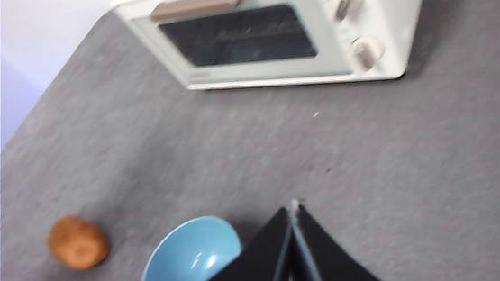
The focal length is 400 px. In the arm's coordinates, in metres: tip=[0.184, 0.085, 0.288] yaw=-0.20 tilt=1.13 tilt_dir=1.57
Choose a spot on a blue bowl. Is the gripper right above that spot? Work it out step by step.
Blue bowl: at (191, 255)
Spot straight below the gripper: below the picture
Error right in the picture ≈ -0.235 m
Error up in the picture ≈ 0.138 m
Picture right, in the arm's axes = (cos(yaw), sin(yaw)) = (cos(-0.20), sin(-0.20)) = (0.980, -0.199)
Picture up, in the arm's axes = (-sin(yaw), cos(yaw)) = (0.199, 0.980)
Move = error right × picture right + error up × picture up = -0.235 × (0.980, -0.199) + 0.138 × (0.199, 0.980) = (-0.203, 0.182) m
New position = tip + move = (0.184, 0.085) + (-0.203, 0.182) = (-0.019, 0.267) m
Distance to move = √((-0.203)² + 0.182²) = 0.273 m
Lined up (within 0.02 m)? 0.273 ≥ 0.02, so no
